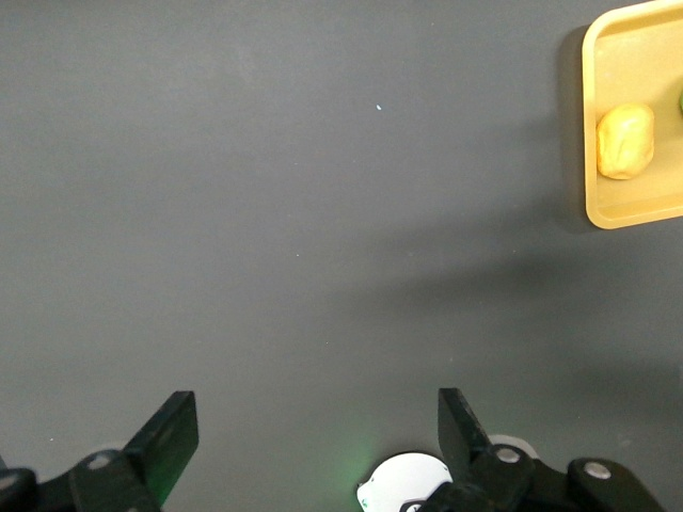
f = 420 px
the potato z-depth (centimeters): 49.9
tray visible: 1
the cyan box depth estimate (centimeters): cyan box not found
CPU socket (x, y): can't see any CPU socket
